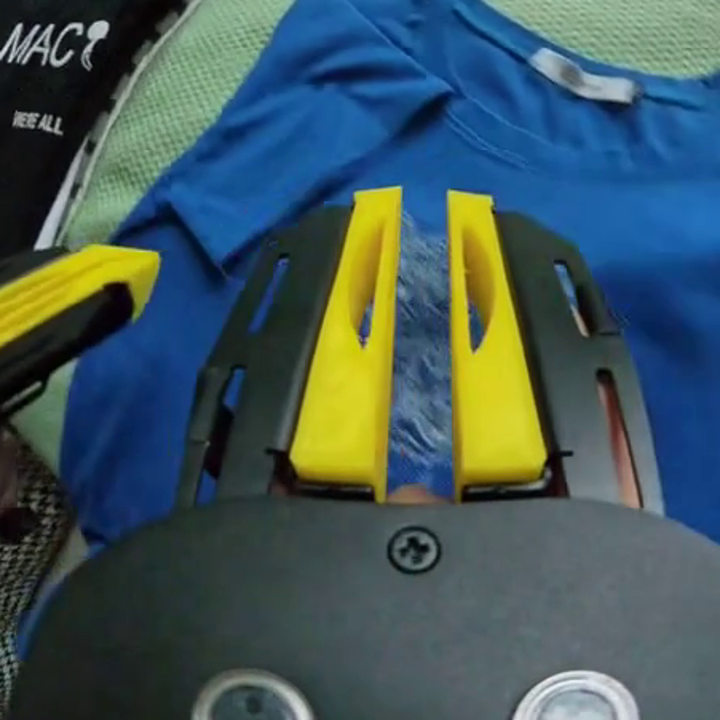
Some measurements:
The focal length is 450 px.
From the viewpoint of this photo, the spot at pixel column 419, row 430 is 20.9cm away.
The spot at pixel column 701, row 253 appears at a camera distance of 16.2cm.
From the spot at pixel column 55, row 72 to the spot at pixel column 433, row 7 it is 28.3cm.
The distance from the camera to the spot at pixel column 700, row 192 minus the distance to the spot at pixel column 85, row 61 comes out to -6.7cm.
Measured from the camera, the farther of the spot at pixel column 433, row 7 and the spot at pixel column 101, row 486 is the spot at pixel column 101, row 486.
